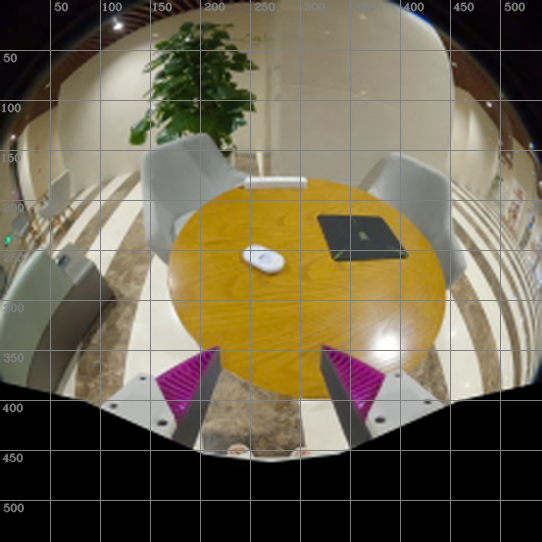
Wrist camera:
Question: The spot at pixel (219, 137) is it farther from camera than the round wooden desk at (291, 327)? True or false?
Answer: True

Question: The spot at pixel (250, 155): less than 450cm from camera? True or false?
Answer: True

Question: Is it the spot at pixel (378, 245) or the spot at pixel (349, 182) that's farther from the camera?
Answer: The spot at pixel (349, 182)

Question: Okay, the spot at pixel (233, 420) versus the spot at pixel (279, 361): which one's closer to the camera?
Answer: The spot at pixel (279, 361)

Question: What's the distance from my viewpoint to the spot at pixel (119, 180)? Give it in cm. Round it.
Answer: 295cm

